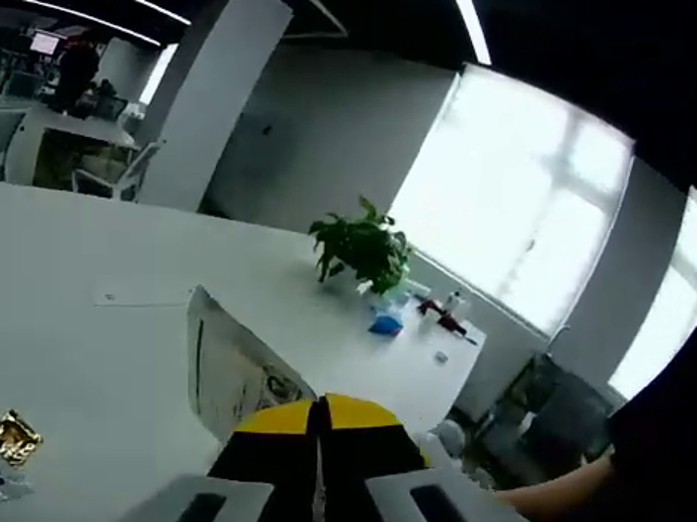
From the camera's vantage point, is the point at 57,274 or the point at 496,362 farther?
the point at 496,362

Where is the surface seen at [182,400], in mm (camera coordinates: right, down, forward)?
(-250, 221, 404)

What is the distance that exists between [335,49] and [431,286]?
9.409ft

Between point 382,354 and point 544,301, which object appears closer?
point 382,354

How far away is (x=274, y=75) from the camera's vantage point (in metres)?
3.51

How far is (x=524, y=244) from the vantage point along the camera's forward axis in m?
2.23

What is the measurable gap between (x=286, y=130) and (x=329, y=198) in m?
1.07

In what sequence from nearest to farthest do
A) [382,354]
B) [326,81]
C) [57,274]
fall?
[57,274], [382,354], [326,81]

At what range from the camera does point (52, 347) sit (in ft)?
1.01

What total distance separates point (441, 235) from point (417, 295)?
95.8 cm

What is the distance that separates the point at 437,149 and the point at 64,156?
350.9 cm

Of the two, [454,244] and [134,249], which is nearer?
[134,249]

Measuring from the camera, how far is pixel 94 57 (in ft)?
7.90

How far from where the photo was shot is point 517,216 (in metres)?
2.27

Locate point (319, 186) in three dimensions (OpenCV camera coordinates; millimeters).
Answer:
(-288, -757, 3135)

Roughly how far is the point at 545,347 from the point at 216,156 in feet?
11.59

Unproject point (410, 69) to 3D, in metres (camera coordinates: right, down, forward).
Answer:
(0.681, -1.908, 2.706)

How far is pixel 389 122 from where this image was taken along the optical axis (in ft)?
9.22

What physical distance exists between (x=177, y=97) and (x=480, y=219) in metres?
2.87

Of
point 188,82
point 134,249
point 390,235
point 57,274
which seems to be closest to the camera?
point 57,274

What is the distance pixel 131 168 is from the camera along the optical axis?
5.039ft

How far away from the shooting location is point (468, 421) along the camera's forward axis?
2.29 meters

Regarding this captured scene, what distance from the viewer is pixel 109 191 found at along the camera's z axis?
144.9cm
